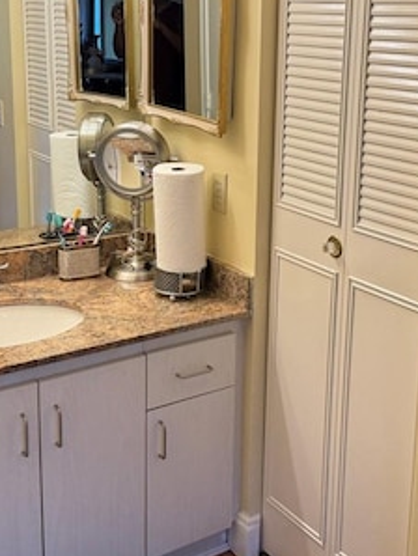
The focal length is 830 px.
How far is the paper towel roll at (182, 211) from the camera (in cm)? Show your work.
Endpoints: (179, 162), (179, 274)
True size ≈ 30.9 cm
Size in the image = 274 - 162 = 112 px
Depth = focal length × true size / size in the image = 830 × 30.9 / 112 = 229.0 cm
